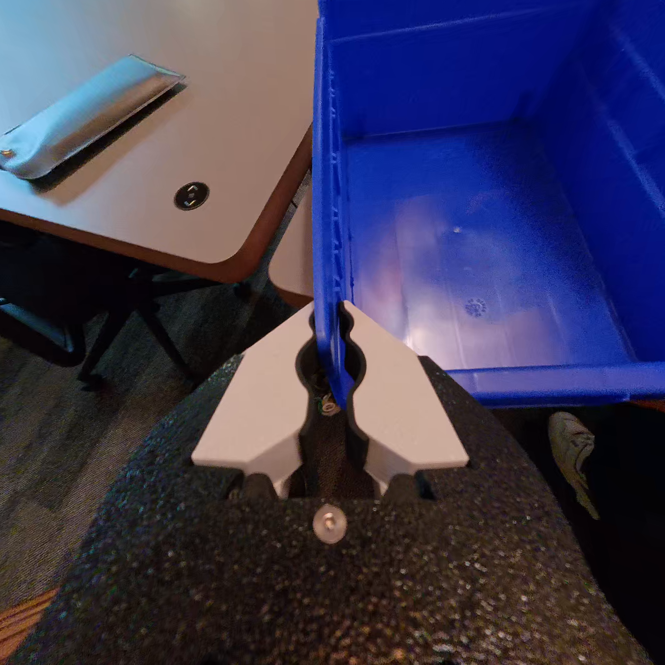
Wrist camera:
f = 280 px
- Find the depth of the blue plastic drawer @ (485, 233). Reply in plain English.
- About 0.238 m.
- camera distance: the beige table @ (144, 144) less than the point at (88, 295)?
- Yes.
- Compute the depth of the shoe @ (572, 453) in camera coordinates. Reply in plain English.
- 0.606 m or so.
